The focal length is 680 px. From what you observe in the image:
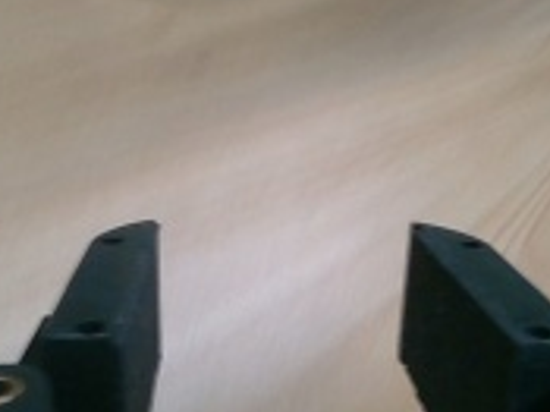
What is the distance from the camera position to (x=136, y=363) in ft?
0.257

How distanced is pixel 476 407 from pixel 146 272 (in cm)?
4.3

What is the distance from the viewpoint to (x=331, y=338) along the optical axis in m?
0.159

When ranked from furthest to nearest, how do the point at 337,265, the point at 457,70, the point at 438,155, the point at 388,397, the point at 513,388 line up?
the point at 457,70, the point at 438,155, the point at 337,265, the point at 388,397, the point at 513,388

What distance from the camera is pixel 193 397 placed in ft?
0.463

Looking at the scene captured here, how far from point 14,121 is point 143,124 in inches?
1.39

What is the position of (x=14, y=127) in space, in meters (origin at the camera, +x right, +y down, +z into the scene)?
(-0.071, -0.021, 0.180)

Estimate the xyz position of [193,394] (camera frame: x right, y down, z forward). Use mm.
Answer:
(-17, 40, 141)

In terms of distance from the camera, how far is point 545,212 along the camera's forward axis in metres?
0.207

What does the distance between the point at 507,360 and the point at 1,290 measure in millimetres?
112

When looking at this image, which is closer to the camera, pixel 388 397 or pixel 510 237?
pixel 388 397

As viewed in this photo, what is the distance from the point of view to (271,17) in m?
0.244

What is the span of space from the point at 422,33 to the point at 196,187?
0.401 feet

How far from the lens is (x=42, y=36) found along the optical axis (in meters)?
0.209

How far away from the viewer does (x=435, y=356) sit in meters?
0.091

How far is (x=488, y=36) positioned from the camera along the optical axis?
0.268 m

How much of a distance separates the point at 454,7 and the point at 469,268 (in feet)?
0.695

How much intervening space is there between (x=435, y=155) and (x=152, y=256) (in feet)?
0.459

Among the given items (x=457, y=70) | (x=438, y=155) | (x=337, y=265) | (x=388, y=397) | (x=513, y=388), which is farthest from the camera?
(x=457, y=70)

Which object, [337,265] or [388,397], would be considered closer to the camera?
[388,397]

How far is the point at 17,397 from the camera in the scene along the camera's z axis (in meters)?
0.062

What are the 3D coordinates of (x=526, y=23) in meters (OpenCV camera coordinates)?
(0.098, -0.071, 0.281)

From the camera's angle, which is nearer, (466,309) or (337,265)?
(466,309)
